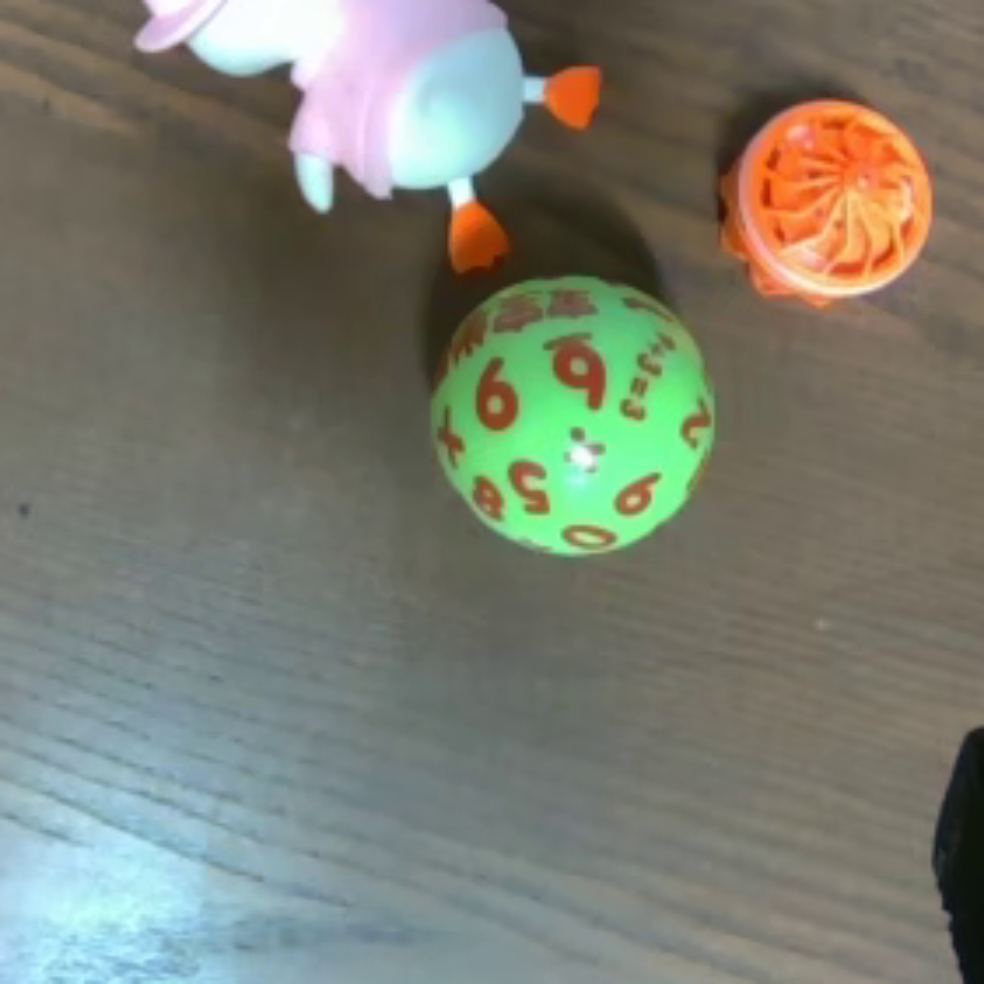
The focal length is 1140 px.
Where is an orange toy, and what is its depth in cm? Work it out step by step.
Location: (831, 197)
Edge pixels: (726, 204), (929, 204)
Size in the image = 929 - 726 = 203 px
Physical size ≈ 5.3 cm
Depth = focal length * physical size / size in the image = 1140 * 5.3 / 203 = 29.8 cm
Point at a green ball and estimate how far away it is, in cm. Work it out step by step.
Location: (572, 407)
Edge pixels: (432, 416), (712, 416)
Size in the image = 712 - 432 = 280 px
Physical size ≈ 6.3 cm
Depth = focal length * physical size / size in the image = 1140 * 6.3 / 280 = 25.6 cm
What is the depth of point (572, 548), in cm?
26.1
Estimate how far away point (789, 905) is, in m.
0.30
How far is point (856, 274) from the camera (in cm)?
29.6
